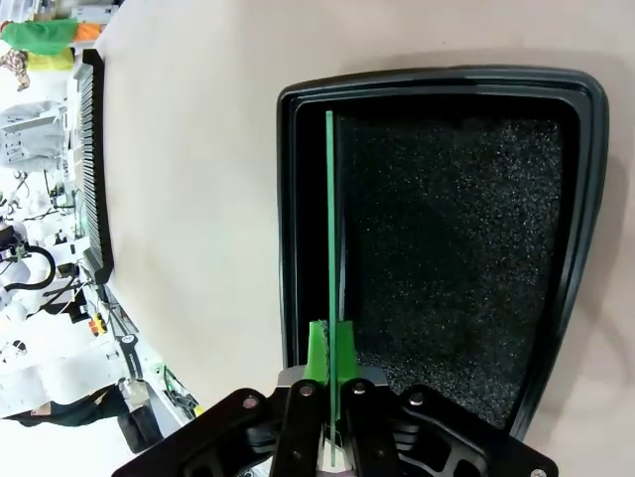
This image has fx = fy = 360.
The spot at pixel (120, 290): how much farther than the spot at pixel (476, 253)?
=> 22.1 inches farther.
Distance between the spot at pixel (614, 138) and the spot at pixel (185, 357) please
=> Roughly 19.2 inches in a straight line.
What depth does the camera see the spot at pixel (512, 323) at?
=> 4.7 inches from the camera.
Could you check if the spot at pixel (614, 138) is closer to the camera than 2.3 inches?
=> No.
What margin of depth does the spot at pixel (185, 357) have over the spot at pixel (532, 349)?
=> The spot at pixel (185, 357) is 12.8 inches farther back.
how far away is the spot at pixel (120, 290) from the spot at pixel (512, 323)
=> 30.0 inches or so.
